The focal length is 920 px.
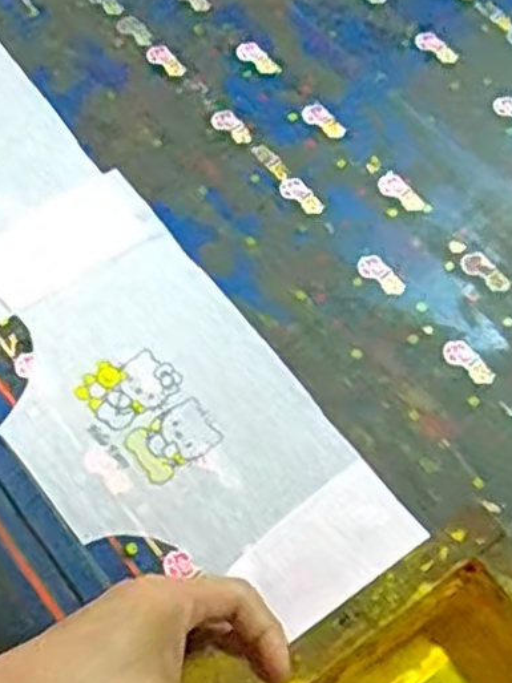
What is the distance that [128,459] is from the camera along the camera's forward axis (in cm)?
51.4

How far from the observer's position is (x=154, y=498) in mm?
504

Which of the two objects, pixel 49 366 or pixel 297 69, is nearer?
pixel 49 366

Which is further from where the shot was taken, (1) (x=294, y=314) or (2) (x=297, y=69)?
(2) (x=297, y=69)

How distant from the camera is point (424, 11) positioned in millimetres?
678

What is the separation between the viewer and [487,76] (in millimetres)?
644

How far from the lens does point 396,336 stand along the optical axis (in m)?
0.550

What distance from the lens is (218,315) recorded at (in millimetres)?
558

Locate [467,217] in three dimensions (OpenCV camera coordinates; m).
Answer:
(0.133, -0.078, 0.586)

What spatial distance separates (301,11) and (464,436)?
1.140ft

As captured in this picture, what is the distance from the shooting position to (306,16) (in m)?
0.680

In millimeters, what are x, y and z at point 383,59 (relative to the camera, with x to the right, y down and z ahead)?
(89, -198, 656)

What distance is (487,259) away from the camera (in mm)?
570

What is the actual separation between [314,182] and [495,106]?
136mm

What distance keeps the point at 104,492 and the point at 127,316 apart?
4.34 inches

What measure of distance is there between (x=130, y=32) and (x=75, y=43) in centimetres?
4.1

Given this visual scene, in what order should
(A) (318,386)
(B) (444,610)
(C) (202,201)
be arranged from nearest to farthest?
1. (B) (444,610)
2. (A) (318,386)
3. (C) (202,201)

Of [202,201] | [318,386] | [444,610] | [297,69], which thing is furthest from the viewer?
[297,69]

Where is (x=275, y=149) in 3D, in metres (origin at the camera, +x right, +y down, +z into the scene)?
(0.013, -0.129, 0.623)

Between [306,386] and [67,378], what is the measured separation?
0.461 feet

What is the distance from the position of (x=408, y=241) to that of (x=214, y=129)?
0.507ft

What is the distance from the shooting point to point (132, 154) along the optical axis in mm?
614

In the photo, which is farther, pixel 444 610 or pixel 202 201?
pixel 202 201
